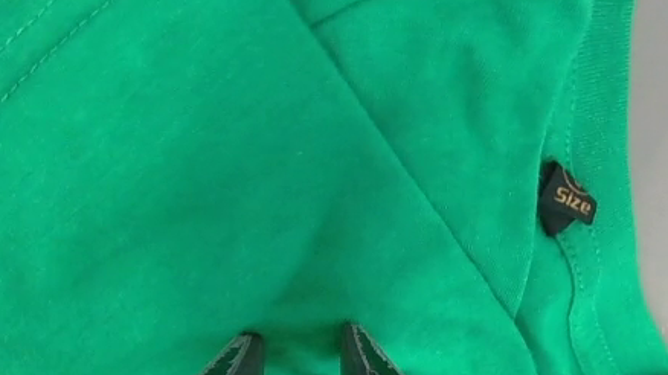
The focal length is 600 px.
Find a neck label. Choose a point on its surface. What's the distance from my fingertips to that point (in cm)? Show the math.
Where the fingertips would meet: pixel (298, 337), depth ≈ 14.9 cm
Neck label: pixel (569, 198), depth ≈ 15.5 cm
Ahead = object depth - fingertip depth = 15.5 - 14.9 = 0.6 cm
Right of the fingertips ≈ 7.0 cm
Down from the fingertips ≈ -3.5 cm
Distance = √(ahead² + right² + down²) = √(0.6² + 7.0² + (-3.5)²) = 7.8 cm
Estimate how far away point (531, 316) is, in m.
0.16
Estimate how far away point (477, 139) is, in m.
0.14
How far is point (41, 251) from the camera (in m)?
0.13
